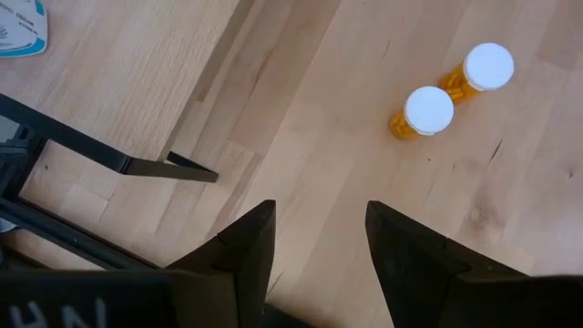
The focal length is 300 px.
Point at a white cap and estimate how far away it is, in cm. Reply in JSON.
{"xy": [428, 105], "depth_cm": 26.9}
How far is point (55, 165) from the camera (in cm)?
33.0
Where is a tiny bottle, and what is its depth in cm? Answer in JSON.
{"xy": [483, 74], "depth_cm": 27.3}
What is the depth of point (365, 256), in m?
0.321
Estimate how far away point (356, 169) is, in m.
0.329
